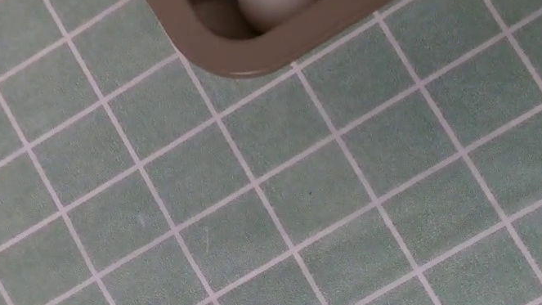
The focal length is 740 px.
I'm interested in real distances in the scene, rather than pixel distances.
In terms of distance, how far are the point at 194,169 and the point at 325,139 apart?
2.72 inches

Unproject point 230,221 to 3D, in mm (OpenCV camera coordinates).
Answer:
(-21, 35, 372)

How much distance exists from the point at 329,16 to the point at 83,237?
0.18 m

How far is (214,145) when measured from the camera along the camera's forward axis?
37.8 centimetres

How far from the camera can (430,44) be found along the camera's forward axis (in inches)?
14.49

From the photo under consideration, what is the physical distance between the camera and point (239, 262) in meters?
0.37

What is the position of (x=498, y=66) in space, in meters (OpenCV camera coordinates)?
(0.110, -0.041, 0.362)

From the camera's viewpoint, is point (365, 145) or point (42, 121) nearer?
point (365, 145)

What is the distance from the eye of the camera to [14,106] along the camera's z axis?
39.6 cm

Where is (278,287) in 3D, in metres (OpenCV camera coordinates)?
(0.004, 0.067, 0.365)

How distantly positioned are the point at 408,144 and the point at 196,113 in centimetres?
10.8

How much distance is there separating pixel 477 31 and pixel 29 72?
232mm

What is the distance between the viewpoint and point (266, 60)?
286 mm

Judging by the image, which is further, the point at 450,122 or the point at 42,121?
the point at 42,121

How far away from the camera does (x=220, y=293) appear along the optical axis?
369 mm

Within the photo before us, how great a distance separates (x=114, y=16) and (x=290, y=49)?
0.475 feet

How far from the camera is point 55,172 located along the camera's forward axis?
38.9 centimetres

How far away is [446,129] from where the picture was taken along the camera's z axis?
0.36 m

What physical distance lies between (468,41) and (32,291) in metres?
0.26

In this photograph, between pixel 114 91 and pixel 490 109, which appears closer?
pixel 490 109

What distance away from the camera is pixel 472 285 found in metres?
0.35
